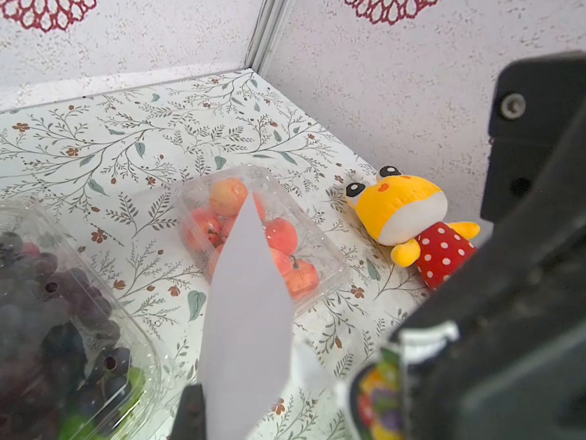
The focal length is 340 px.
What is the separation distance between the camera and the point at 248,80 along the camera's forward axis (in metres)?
0.690

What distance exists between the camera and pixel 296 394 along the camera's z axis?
0.328m

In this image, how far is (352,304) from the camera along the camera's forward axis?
42.7 cm

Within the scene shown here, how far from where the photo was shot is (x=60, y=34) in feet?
1.339

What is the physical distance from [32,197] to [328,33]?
585mm

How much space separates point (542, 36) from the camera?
535mm

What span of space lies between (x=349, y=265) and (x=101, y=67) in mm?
463

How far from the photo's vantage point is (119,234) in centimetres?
34.4

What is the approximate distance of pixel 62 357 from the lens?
19.0 centimetres

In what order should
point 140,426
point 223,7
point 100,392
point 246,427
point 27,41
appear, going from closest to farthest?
point 246,427
point 100,392
point 140,426
point 27,41
point 223,7

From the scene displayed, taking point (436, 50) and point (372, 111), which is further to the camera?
point (372, 111)

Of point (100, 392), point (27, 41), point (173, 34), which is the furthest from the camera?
point (173, 34)

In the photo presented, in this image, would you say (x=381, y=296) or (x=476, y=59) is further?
(x=476, y=59)

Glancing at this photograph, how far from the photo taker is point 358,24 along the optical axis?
0.644 meters

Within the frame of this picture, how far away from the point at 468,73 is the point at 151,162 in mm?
495

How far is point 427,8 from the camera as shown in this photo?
58.5 cm

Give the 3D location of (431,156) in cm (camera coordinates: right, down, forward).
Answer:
(23.0, -10.5, 66.5)

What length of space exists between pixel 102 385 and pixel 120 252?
157mm

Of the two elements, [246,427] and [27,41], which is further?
[27,41]

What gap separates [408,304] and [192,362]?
0.923 feet

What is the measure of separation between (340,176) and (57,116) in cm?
43.7

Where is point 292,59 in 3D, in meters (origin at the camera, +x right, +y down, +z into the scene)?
(-0.006, -0.319, 0.736)

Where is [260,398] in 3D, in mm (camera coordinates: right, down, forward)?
(-7, 34, 71)
